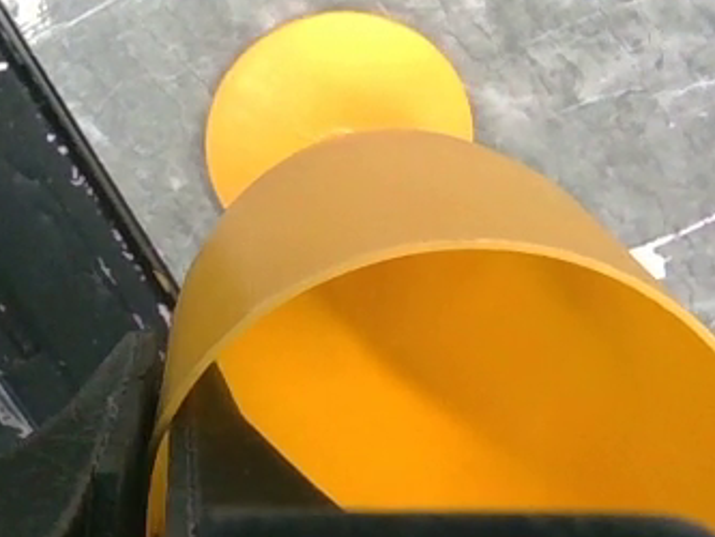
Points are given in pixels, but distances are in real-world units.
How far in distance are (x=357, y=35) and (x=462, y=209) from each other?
0.159m

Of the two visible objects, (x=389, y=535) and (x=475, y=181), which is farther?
(x=475, y=181)

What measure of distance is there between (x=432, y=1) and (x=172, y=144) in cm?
8.5

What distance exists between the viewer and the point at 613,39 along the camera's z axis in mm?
275

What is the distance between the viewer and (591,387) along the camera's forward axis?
153 mm

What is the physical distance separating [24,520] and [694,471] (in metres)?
0.093

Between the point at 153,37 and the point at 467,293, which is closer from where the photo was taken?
the point at 467,293

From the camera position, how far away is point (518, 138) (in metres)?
0.284

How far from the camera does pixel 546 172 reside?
0.289m

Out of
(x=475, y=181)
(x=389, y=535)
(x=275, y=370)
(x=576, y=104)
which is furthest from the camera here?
(x=576, y=104)

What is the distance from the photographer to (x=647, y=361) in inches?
5.59

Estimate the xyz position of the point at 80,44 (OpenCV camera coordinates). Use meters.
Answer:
(-0.080, -0.065, 0.257)

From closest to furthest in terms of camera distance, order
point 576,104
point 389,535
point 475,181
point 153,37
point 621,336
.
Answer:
point 389,535
point 475,181
point 621,336
point 153,37
point 576,104

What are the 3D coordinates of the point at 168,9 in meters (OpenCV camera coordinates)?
(-0.054, -0.073, 0.257)

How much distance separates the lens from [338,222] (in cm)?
11.5

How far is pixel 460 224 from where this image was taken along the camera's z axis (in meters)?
0.111

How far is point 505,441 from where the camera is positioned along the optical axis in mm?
165

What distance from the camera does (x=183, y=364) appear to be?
114mm

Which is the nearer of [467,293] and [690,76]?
[467,293]

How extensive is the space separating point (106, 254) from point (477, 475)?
0.516 feet

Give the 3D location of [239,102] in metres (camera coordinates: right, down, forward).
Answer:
(-0.035, -0.048, 0.266)

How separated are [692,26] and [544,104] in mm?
44

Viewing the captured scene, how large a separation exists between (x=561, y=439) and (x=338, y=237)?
6.5cm
